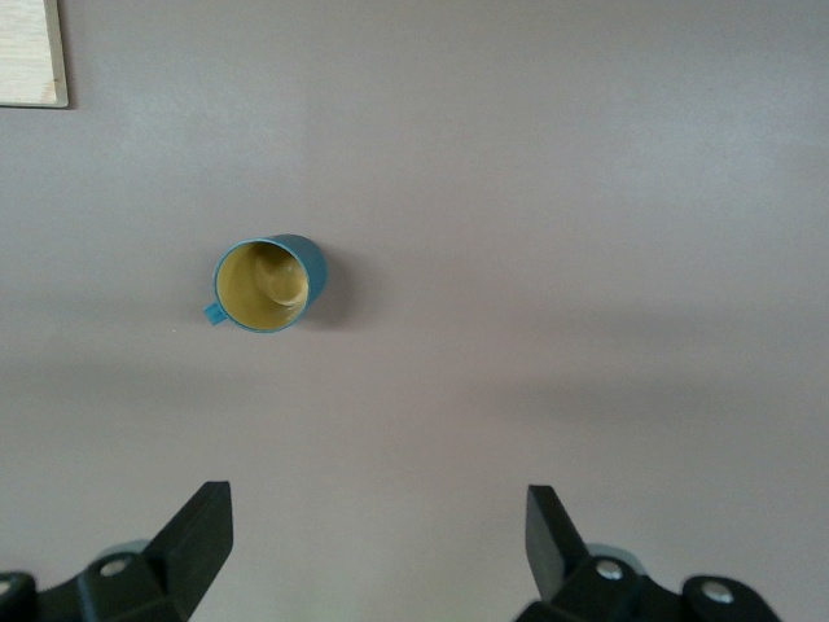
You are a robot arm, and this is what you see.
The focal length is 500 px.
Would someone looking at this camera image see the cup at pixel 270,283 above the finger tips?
Yep
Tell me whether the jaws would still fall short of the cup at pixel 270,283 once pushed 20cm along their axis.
Yep
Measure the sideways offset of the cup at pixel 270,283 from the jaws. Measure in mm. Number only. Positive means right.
-137
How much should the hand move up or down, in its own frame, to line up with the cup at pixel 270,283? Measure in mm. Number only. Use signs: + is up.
49
